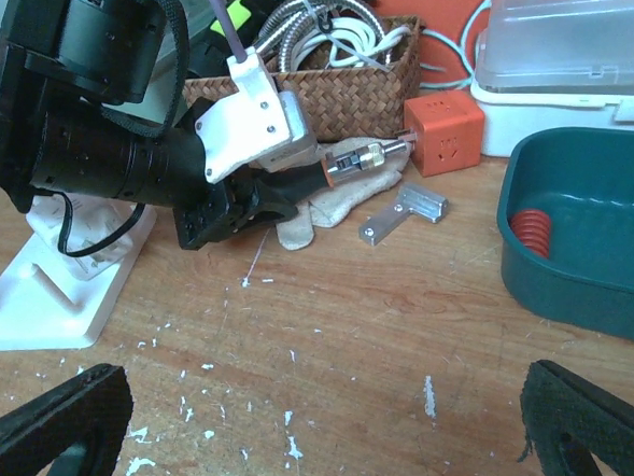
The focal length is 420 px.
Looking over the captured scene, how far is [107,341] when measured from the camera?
0.331m

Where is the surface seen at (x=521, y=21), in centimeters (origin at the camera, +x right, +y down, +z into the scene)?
(16.9, -17.9, 33.9)

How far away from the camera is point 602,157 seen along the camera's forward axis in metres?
0.334

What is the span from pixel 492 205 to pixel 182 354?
29.2 cm

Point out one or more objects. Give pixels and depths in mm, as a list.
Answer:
- large spring (532, 232): 307 mm
- orange cube (444, 133): 384 mm
- teal tray (627, 294): 230 mm

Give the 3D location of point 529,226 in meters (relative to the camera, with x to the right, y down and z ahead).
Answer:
(0.160, -0.009, 0.312)

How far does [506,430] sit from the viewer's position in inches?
9.46

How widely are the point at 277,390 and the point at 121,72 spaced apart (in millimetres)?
215

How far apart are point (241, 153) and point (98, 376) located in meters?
0.215

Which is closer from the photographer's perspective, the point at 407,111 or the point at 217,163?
the point at 217,163

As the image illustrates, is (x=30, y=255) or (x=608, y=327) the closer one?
(x=608, y=327)

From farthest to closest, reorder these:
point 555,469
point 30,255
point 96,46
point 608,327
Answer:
point 30,255 → point 608,327 → point 96,46 → point 555,469

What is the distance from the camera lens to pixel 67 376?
1.026 ft

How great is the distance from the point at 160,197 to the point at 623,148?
354 mm

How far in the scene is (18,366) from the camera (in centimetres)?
32.6

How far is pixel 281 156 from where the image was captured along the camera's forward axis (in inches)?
12.13

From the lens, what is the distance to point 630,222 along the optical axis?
333 millimetres

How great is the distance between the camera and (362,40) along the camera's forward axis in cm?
45.7
